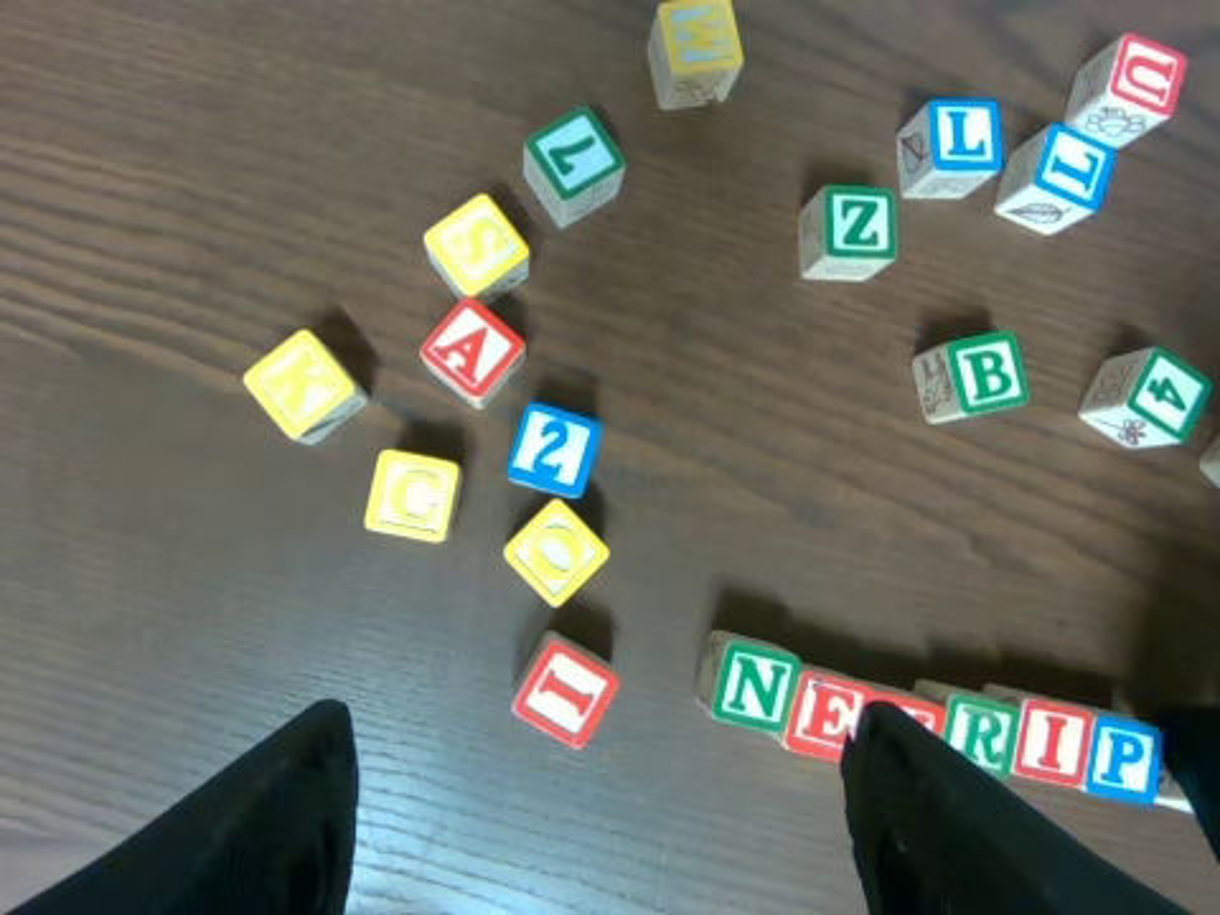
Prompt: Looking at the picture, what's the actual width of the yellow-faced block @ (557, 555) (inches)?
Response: 1.2 inches

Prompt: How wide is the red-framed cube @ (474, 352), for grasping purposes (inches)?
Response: 1.3 inches

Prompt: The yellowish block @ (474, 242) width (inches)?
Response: 1.3 inches

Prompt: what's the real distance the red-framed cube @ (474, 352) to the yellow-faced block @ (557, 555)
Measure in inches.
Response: 3.2 inches

